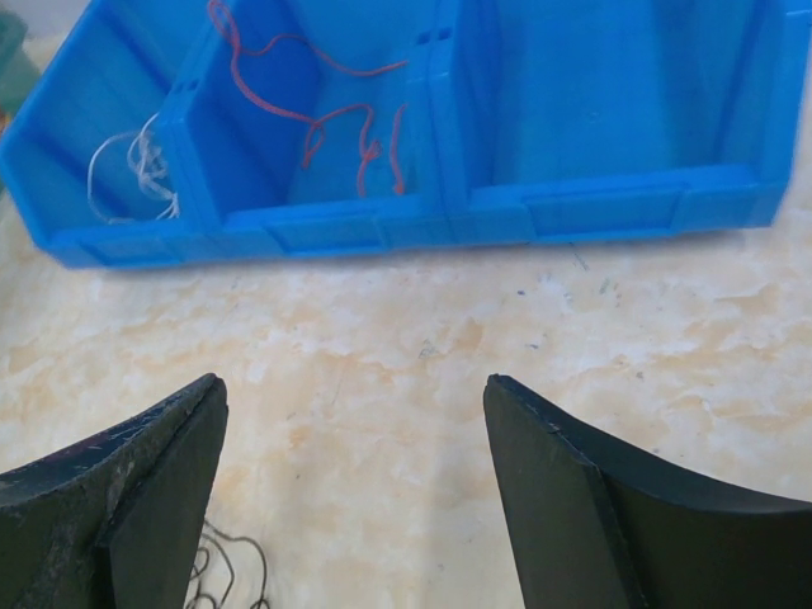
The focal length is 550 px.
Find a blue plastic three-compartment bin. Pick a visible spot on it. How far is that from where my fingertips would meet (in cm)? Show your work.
Where the fingertips would meet: at (357, 384), depth ~ 14.9 cm
Blue plastic three-compartment bin: at (598, 126), depth ~ 35.1 cm
Ahead = object depth - fingertip depth = 35.1 - 14.9 = 20.2 cm
Right of the fingertips ~ 14.9 cm
Down from the fingertips ~ -13.8 cm
Straight-line distance = sqrt(ahead**2 + right**2 + down**2) = sqrt(20.2**2 + 14.9**2 + (-13.8)**2) = 28.6 cm
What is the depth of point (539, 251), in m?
0.320
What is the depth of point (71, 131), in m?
0.413
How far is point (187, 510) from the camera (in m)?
0.116
